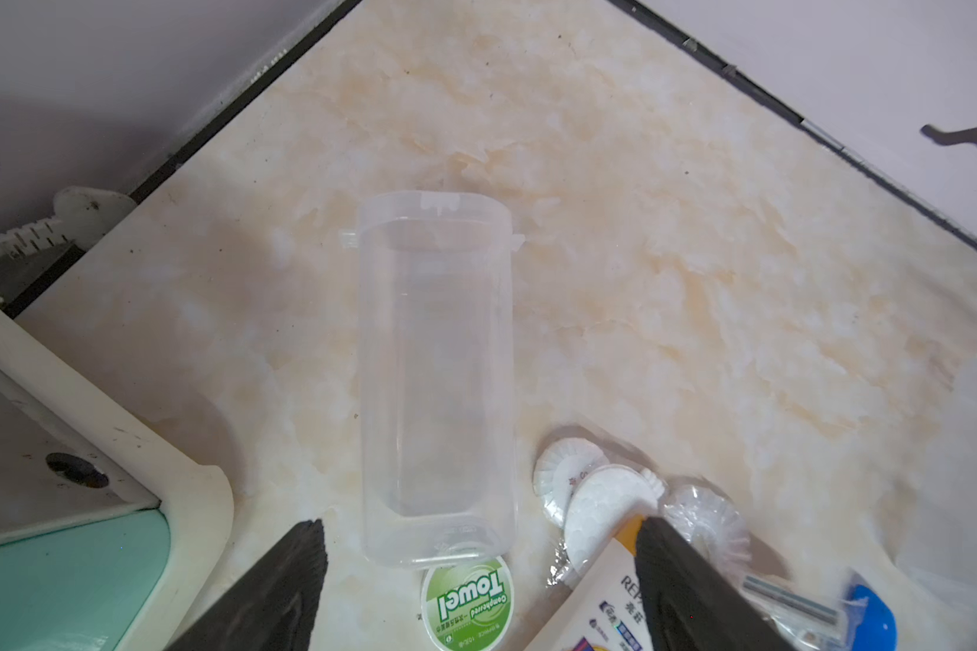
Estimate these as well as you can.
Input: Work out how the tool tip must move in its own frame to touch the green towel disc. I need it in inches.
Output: Left 0.2 inches, down 4.5 inches, forward 2.0 inches.
